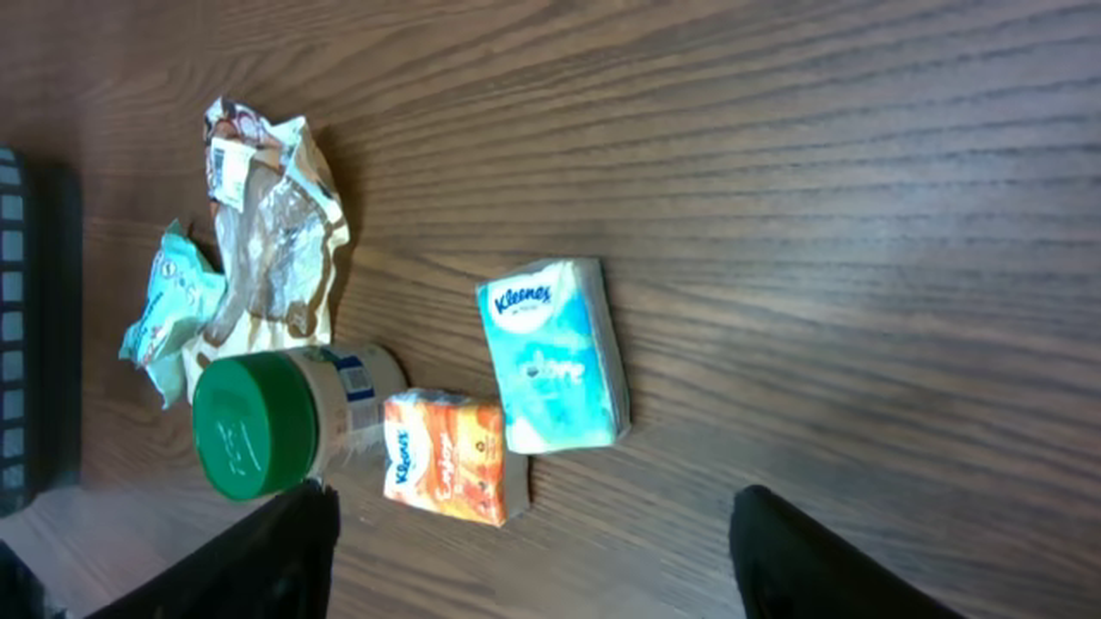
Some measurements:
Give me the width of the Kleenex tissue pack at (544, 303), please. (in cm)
5.1 centimeters
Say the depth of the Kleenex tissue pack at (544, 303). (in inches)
8.7 inches
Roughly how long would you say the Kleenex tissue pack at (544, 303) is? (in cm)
7.4 centimeters
